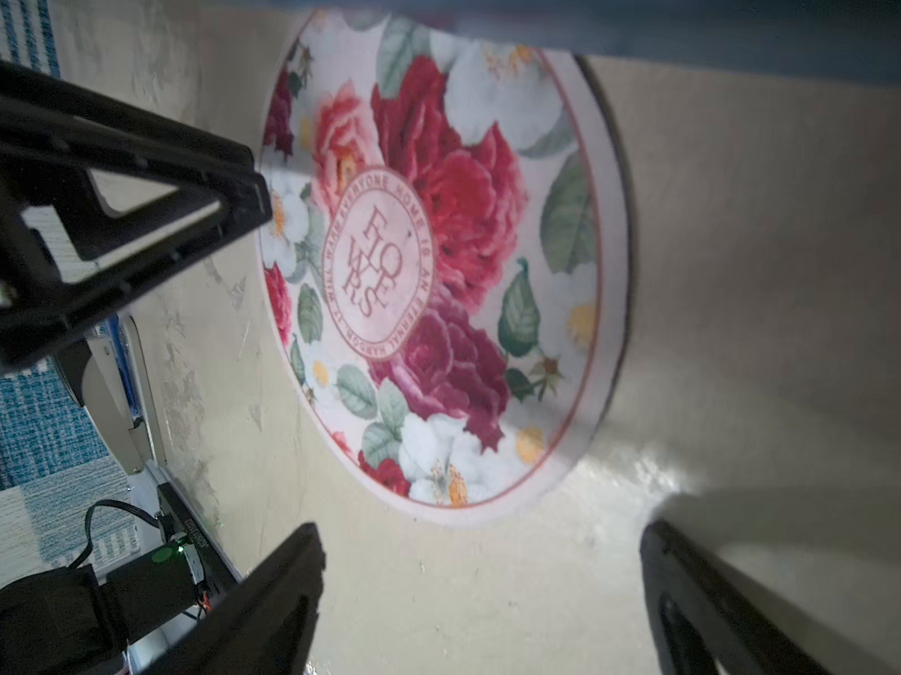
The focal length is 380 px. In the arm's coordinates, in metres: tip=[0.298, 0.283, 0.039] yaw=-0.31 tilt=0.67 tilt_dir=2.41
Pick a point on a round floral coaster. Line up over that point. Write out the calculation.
Round floral coaster: pixel (442, 249)
Going straight down, the gripper lands at: (541, 492)
Offset right in the picture ≈ -0.038 m
Offset up in the picture ≈ 0.070 m
Picture right, in the arm's axes = (cos(yaw), sin(yaw)) = (cos(-0.31), sin(-0.31)) = (0.952, -0.305)
Picture up, in the arm's axes = (-sin(yaw), cos(yaw)) = (0.305, 0.952)
Move = offset right × picture right + offset up × picture up = -0.038 × (0.952, -0.305) + 0.070 × (0.305, 0.952) = (-0.015, 0.078) m
Goal = tip + move = (0.298, 0.283) + (-0.015, 0.078) = (0.283, 0.361) m
Distance to move = √((-0.015)² + 0.078²) = 0.079 m
Lined up before moving (within 0.02 m)? 0.079 ≥ 0.02, so no
